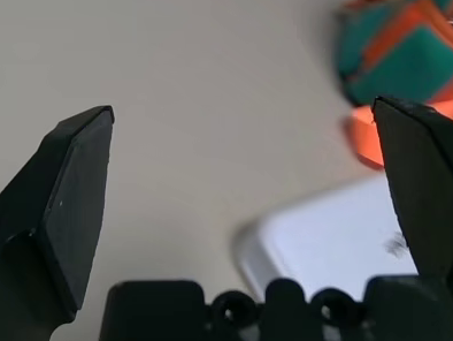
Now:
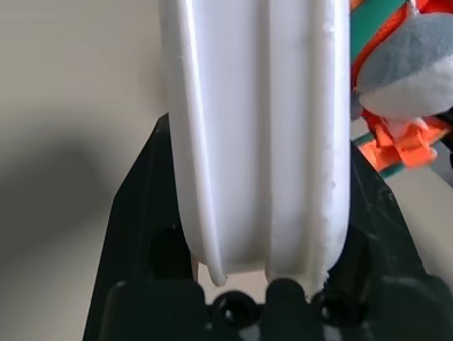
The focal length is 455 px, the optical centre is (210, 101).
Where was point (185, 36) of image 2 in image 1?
moved
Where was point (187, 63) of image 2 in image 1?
moved
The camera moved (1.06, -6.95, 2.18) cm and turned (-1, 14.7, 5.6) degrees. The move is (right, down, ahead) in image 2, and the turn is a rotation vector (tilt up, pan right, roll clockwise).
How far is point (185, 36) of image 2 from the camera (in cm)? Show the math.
Match in image 1: it moved, so can't triangulate
Depth ~ 6.8 cm
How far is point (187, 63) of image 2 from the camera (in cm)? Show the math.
Match in image 1: it moved, so can't triangulate
Depth ~ 6.9 cm
